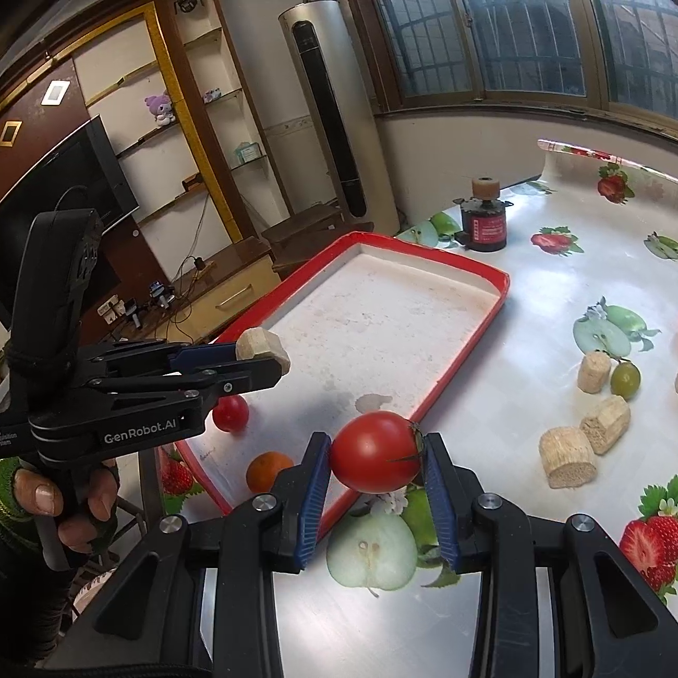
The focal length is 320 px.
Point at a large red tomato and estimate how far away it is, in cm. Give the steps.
Location: (375, 451)
Edges: (330, 450), (421, 455)
Span in pixels = √((421 - 330)² + (455 - 450)²) = 91 px
True span ≈ 3.3 cm
Depth = focal length · true span / span in pixels = 320 · 3.3 / 91 = 11.6 cm
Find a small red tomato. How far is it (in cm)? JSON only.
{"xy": [230, 412], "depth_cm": 23.5}
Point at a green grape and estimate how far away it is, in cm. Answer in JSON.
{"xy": [625, 378], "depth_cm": 18.4}
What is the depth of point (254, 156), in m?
1.58
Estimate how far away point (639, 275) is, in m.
0.28
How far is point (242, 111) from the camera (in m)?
1.42
